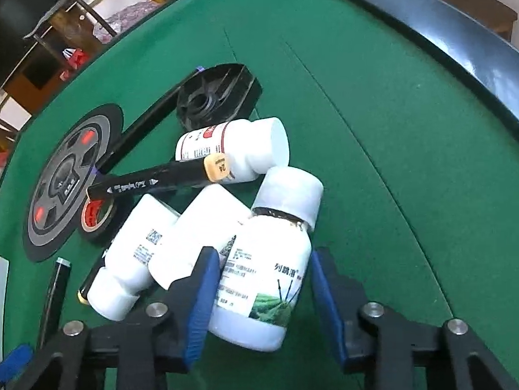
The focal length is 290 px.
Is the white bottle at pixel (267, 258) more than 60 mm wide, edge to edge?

No.

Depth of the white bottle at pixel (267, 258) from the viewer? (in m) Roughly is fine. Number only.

0.11

